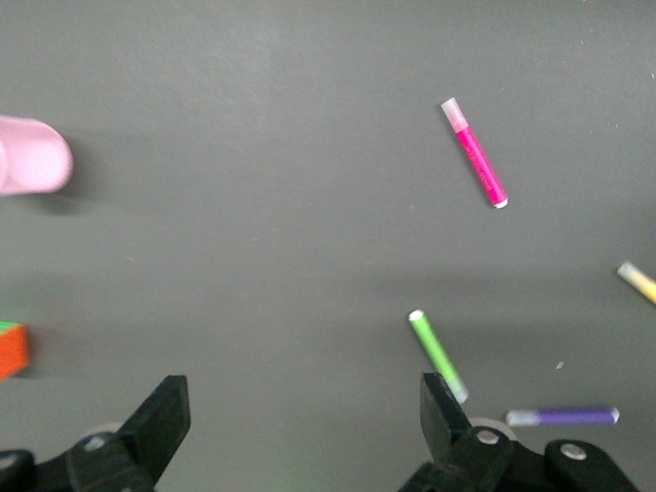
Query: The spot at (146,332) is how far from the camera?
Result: roughly 0.507 metres
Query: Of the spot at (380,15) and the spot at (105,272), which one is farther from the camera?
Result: the spot at (105,272)
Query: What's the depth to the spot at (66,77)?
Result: roughly 0.444 metres
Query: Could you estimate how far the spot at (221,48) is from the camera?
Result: roughly 0.431 metres
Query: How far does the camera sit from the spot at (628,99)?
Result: roughly 0.427 metres
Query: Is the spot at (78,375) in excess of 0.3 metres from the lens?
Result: yes
